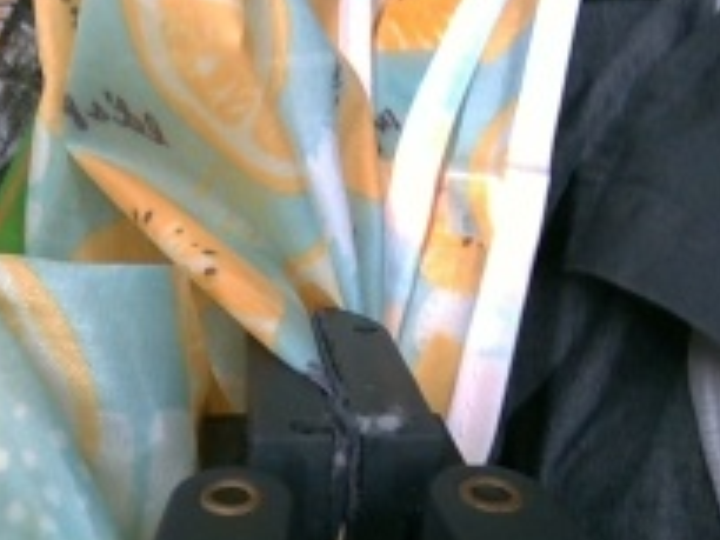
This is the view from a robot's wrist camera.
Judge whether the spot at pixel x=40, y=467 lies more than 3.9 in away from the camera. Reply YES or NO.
NO
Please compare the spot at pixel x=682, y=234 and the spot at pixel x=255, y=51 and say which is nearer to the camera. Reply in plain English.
The spot at pixel x=255, y=51 is closer to the camera.
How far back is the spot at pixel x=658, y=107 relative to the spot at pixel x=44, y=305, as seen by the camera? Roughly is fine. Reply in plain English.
5 in, approximately.
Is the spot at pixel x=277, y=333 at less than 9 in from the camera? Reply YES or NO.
YES
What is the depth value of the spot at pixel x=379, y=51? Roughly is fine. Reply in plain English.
6 in or so.
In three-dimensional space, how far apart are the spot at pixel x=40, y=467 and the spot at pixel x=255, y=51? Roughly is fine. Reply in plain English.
2 in or so.
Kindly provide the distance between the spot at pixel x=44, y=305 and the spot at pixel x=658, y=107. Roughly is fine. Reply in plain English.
They're about 7 in apart.
